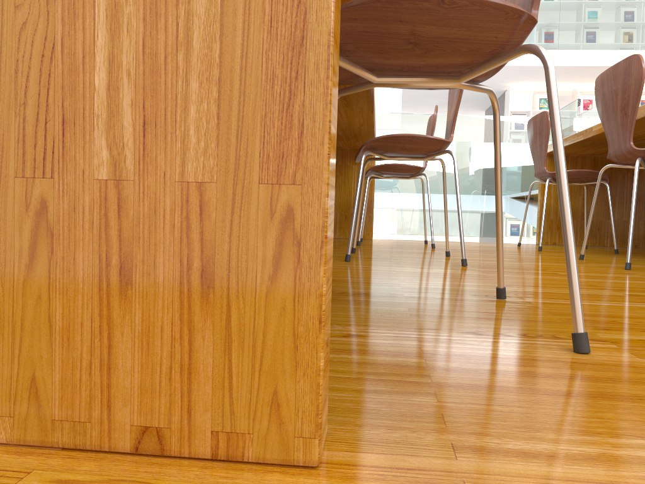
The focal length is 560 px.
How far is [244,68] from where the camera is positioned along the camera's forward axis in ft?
1.02

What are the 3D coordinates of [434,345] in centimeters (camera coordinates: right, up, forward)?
(13, -12, 64)

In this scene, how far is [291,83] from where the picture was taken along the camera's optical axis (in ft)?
1.01

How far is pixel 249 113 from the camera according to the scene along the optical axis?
311 mm

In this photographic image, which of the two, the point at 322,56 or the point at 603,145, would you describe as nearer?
the point at 322,56

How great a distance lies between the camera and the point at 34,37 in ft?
1.05

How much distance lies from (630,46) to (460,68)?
855cm

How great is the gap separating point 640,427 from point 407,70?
0.57 meters

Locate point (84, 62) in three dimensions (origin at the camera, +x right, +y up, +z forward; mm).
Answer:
(-136, 102, 319)

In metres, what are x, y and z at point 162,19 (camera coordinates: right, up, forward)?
(-0.09, 0.12, 0.31)

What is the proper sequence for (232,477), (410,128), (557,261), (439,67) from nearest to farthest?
(232,477)
(439,67)
(557,261)
(410,128)

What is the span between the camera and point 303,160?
1.02 feet

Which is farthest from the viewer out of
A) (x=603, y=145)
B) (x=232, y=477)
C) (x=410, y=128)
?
(x=410, y=128)

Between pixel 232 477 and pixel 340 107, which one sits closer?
pixel 232 477

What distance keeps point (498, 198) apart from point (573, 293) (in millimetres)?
387

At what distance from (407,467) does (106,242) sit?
218mm

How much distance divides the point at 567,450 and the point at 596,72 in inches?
357

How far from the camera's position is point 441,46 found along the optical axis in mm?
708

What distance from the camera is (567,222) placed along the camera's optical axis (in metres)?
0.64

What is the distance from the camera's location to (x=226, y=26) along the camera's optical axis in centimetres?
31

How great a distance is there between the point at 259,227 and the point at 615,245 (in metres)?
2.81

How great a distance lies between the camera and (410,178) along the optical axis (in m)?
2.85

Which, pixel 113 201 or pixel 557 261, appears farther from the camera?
pixel 557 261
